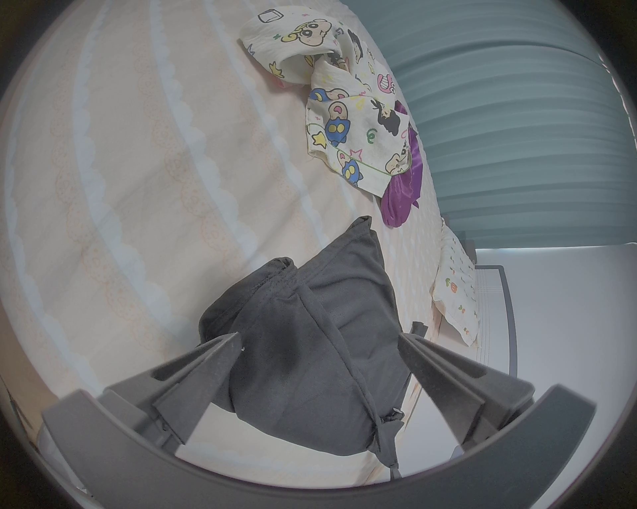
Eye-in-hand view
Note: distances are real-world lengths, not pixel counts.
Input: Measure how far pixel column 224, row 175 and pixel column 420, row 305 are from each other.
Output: 59.9 centimetres
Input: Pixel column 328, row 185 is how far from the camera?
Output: 20.0 centimetres
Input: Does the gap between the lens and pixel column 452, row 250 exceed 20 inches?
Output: yes
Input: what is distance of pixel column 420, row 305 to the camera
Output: 49.7 centimetres
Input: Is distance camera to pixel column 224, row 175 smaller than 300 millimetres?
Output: yes
